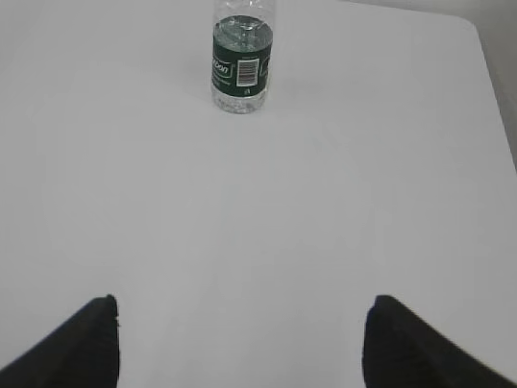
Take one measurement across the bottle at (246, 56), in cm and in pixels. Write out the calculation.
True size ≈ 5.4 cm
Opposite edges: (213, 55), (269, 57)
Apparent size = sqrt((269 - 213)^2 + (57 - 55)^2) = 56 px
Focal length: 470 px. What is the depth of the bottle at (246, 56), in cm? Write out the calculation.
Depth = focal length * true size / apparent size = 470 * 5.4 / 56 = 45.3 cm
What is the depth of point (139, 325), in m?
0.350
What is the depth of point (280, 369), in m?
0.338
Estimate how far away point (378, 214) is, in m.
0.430
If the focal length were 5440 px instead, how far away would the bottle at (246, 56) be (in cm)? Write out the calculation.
Depth = focal length * true size / apparent size = 5440 * 5.4 / 56 = 524.6 cm
